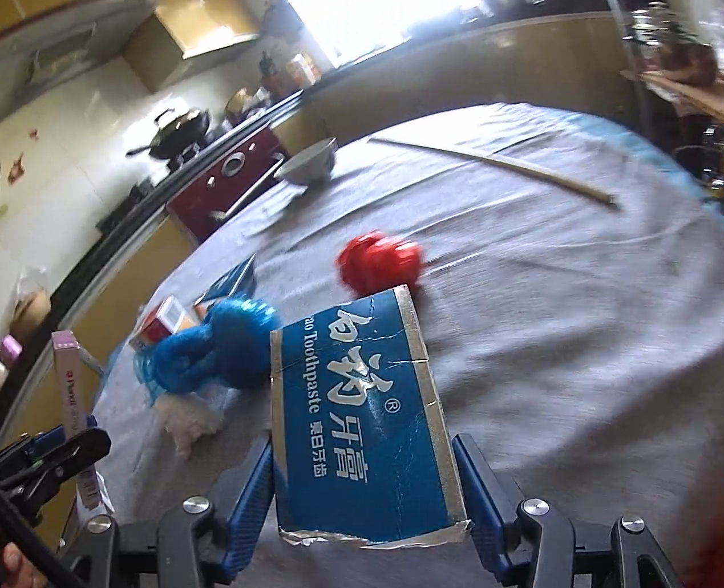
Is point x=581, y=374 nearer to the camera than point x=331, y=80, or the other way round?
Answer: Looking at point x=331, y=80 and point x=581, y=374, the camera sits closer to point x=581, y=374.
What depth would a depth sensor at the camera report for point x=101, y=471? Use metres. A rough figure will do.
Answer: The distance from the camera to point x=101, y=471 is 0.30 meters.
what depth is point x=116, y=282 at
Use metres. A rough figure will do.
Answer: Point x=116, y=282 appears at a camera distance of 0.67 meters.
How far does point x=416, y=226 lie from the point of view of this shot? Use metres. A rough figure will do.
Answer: Measured from the camera, point x=416, y=226 is 0.33 meters away.
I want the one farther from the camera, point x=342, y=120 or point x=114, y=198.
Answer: Comparing point x=342, y=120 with point x=114, y=198, the object at greater depth is point x=342, y=120.
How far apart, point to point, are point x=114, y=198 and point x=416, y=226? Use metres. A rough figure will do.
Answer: Between point x=114, y=198 and point x=416, y=226, the distance is 1.41 meters.
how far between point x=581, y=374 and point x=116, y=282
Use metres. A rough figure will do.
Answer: The straight-line distance between point x=581, y=374 and point x=116, y=282 is 0.86 meters.
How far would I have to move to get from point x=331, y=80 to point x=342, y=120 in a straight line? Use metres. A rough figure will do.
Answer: As the crow flies, point x=331, y=80 to point x=342, y=120 is 0.21 meters.
